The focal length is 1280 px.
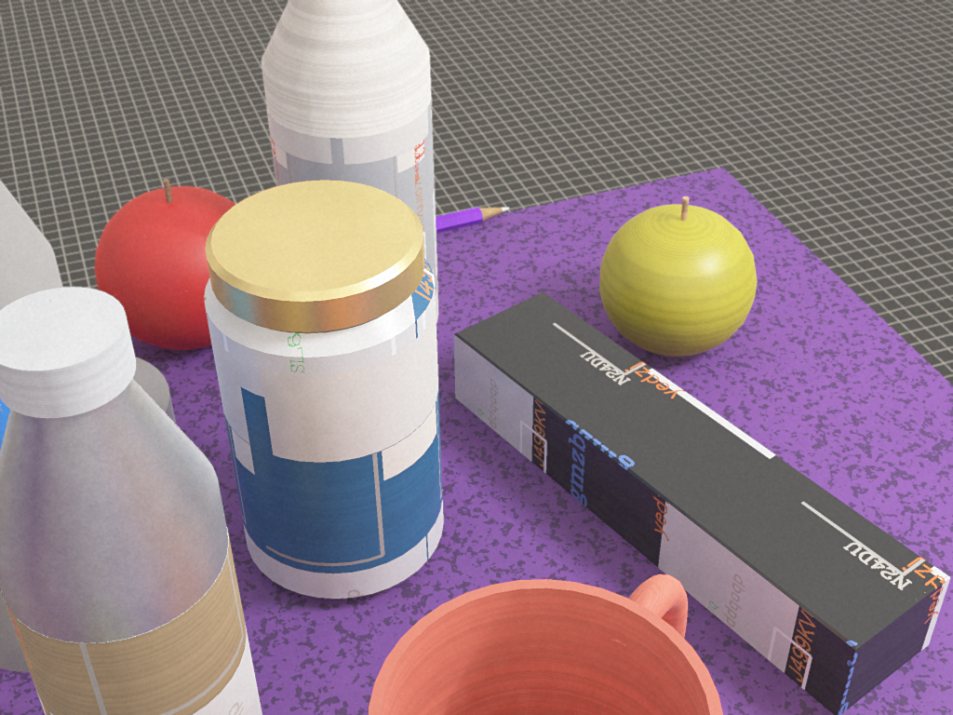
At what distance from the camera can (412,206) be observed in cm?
51.5

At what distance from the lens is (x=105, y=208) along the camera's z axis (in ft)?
6.337

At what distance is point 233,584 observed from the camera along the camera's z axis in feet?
1.069

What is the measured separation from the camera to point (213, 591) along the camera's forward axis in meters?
0.312

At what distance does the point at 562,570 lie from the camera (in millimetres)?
454

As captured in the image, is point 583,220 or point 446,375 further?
point 583,220

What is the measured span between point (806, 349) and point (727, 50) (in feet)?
6.236

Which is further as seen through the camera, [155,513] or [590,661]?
[590,661]

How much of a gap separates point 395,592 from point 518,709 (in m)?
0.098

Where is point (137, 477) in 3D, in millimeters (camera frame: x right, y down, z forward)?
(-76, 27, 286)

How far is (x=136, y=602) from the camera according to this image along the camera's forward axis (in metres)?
0.293

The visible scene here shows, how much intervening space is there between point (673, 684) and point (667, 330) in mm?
220

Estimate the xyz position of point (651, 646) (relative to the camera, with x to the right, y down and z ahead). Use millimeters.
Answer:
(44, 73, 322)

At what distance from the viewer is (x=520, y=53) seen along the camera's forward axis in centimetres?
234.1

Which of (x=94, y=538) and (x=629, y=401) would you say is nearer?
(x=94, y=538)

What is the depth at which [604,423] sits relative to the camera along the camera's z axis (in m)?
0.463

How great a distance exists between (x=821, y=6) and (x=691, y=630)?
2.286 meters
